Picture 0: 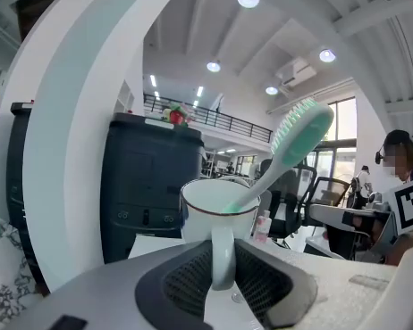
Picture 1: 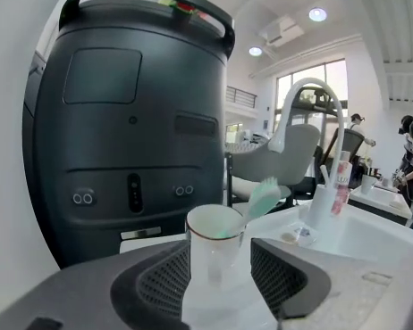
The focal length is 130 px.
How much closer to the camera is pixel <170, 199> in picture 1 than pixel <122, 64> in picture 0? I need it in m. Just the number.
0.14
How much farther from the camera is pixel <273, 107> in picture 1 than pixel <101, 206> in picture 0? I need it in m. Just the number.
4.95
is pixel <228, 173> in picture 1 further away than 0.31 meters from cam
yes
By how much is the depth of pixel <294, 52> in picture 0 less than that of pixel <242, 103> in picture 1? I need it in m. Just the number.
2.54
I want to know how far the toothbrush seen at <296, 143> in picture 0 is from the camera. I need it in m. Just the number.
0.08
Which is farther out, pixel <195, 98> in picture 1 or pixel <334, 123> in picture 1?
pixel <334, 123> in picture 1
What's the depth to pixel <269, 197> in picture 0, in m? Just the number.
0.80
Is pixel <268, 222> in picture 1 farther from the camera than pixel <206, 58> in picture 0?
no
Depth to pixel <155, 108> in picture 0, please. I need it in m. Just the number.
5.73
